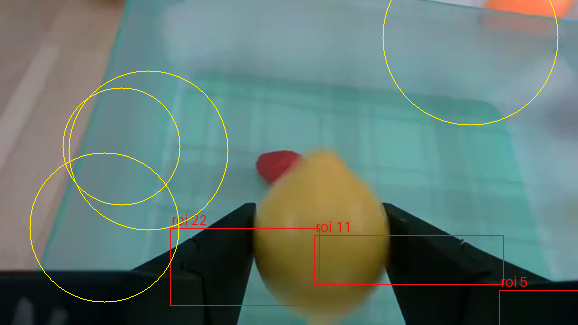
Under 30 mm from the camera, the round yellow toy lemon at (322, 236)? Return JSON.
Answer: {"estimate": false}
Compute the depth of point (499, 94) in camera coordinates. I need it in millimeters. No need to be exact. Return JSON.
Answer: {"estimate_mm": 215}
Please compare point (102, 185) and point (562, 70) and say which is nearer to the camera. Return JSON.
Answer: {"estimate": "point (102, 185)"}
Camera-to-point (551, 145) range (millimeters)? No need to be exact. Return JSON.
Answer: {"estimate_mm": 190}
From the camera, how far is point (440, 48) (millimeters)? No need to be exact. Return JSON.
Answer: {"estimate_mm": 183}
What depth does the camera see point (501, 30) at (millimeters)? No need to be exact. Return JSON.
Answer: {"estimate_mm": 171}
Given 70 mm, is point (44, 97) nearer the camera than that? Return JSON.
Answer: {"estimate": false}
